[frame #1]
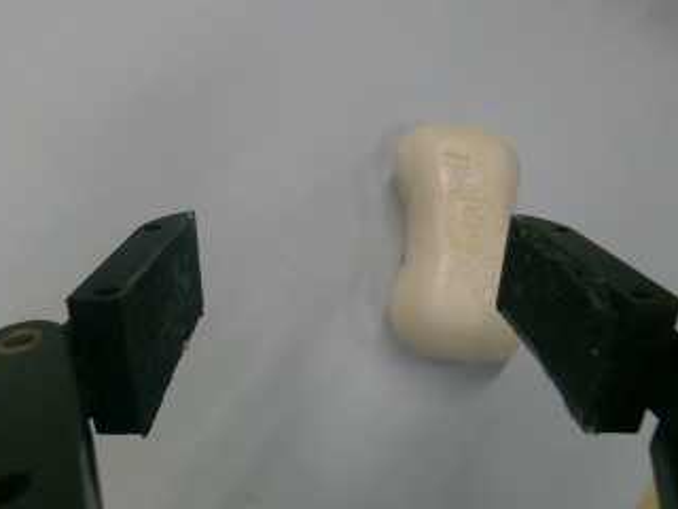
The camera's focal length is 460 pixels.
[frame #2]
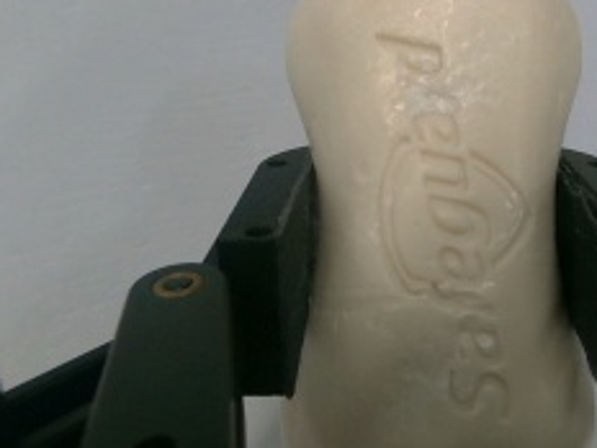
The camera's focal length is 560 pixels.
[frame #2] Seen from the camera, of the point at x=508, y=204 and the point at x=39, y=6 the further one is the point at x=39, y=6.
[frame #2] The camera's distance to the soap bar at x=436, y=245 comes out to 8.4 centimeters.
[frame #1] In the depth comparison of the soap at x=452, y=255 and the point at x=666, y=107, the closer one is the soap at x=452, y=255.
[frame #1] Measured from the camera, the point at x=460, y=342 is 16.1 centimeters away.
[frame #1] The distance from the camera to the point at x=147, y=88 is 21.0 centimeters.
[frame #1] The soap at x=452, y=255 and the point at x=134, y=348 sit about 11.8 centimeters from each other.
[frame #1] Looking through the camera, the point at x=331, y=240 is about 19.5 centimeters away.
